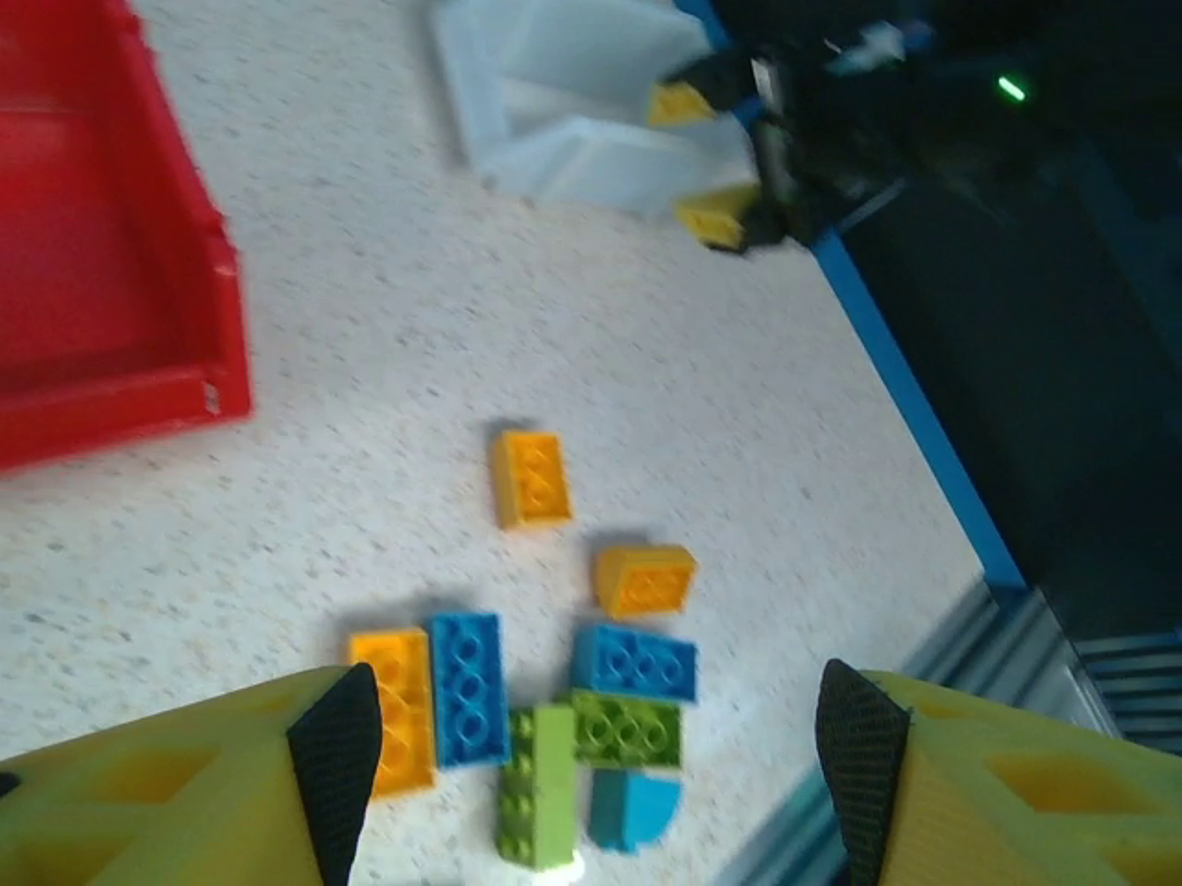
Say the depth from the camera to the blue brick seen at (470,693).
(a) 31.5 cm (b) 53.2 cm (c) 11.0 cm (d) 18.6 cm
a
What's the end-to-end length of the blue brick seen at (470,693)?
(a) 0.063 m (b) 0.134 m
a
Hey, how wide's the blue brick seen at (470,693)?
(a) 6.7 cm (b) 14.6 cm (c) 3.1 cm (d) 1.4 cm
c
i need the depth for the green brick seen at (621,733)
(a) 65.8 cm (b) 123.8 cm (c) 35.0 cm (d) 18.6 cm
c
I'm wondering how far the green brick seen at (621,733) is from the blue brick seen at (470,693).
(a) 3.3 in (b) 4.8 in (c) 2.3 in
a
